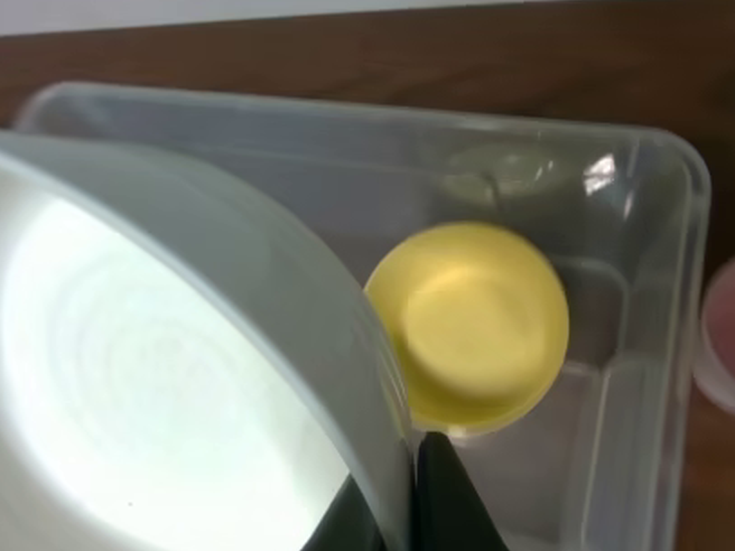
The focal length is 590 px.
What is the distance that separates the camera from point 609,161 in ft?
0.876

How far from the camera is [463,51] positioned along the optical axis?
0.449 meters

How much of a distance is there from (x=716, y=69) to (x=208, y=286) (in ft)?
1.413

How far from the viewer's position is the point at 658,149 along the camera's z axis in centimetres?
25.0

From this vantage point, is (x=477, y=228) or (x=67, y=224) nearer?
(x=67, y=224)

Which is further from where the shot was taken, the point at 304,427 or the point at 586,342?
the point at 586,342

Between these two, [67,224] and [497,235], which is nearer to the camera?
[67,224]

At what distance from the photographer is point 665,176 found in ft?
0.855

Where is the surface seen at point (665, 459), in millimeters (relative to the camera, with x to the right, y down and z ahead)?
(117, 72, 223)

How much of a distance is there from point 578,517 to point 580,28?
0.340m

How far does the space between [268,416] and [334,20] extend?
446mm

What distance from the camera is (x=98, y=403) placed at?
13.2cm

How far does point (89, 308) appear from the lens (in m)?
0.124

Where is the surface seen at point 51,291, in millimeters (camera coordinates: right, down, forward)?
(-65, 3, 124)

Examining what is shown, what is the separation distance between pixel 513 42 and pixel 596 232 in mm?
190

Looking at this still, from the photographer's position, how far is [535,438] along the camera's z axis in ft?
1.113

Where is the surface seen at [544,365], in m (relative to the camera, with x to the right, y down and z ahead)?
(0.094, 0.048, 0.307)

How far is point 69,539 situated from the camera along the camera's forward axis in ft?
0.450

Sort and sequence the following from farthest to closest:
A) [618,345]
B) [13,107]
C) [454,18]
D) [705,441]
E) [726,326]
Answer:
[13,107] > [454,18] > [618,345] > [705,441] > [726,326]

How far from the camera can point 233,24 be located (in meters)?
0.527

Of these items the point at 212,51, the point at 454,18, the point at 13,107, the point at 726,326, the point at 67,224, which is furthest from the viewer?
the point at 13,107

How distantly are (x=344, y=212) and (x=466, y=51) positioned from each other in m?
0.179

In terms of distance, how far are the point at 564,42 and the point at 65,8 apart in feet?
1.461
